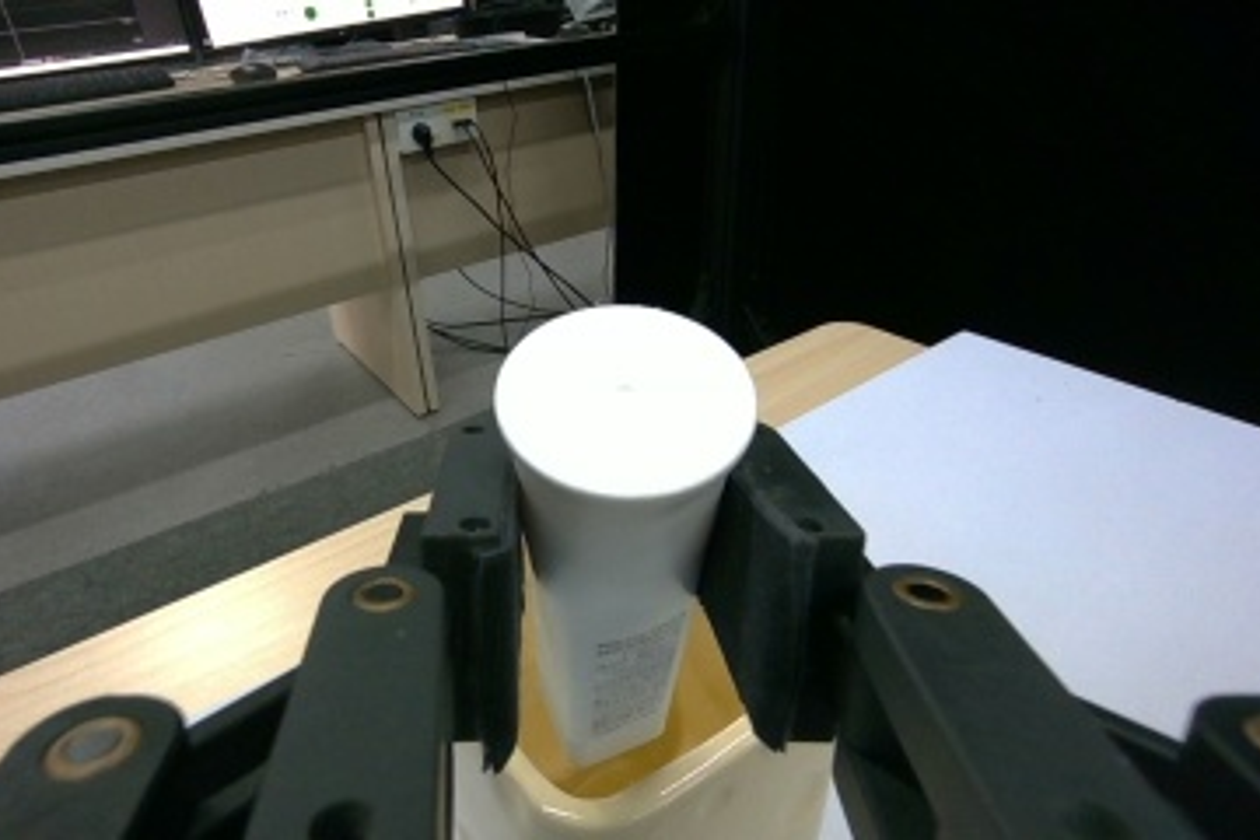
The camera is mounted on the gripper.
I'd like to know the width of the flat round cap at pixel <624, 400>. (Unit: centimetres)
Close to 2.9 cm.
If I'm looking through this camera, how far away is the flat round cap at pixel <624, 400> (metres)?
Maybe 0.084 m.
